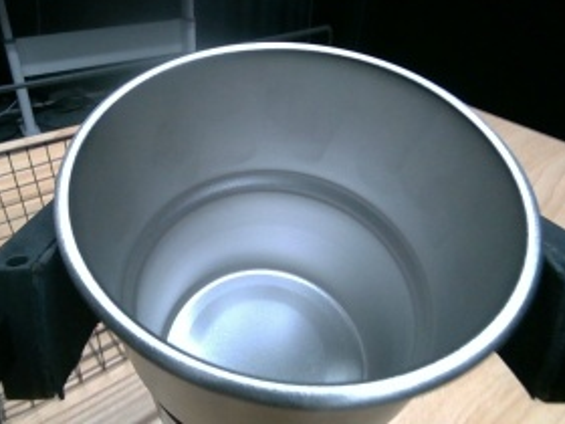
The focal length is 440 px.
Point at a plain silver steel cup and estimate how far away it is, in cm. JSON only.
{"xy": [299, 229], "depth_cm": 12.1}
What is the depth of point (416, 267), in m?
0.094
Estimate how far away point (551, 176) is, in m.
0.423
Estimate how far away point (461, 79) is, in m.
1.233
